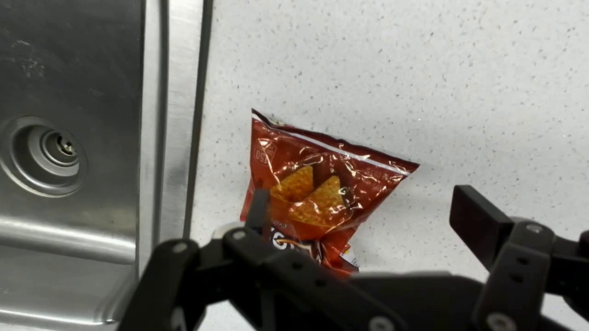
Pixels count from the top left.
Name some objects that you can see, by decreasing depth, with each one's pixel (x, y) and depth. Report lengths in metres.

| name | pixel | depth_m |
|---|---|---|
| stainless steel sink | [97, 97] | 0.407 |
| red chip bag | [321, 187] | 0.256 |

